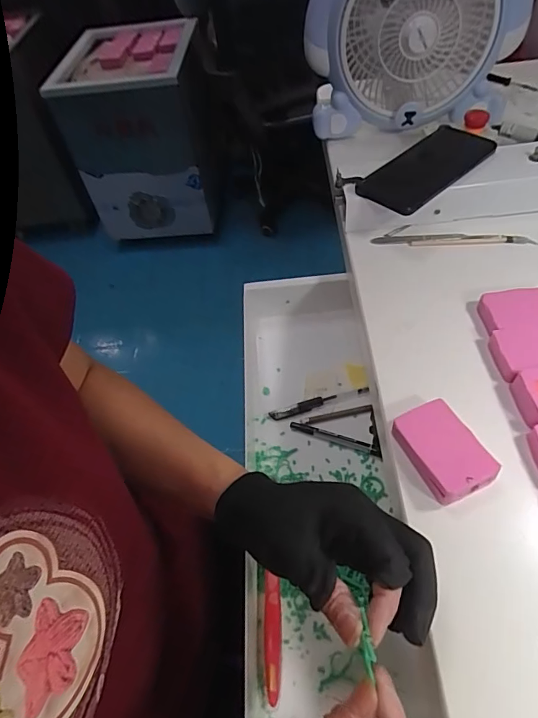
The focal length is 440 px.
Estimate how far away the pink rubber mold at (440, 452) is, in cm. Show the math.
Endpoints: (416, 407), (474, 492)
True size ≈ 7.8 cm
Apparent size = √((474 - 416)² + (492 - 407)²) = 103 px
Depth = focal length · true size / apparent size = 440 · 7.8 / 103 = 33.3 cm
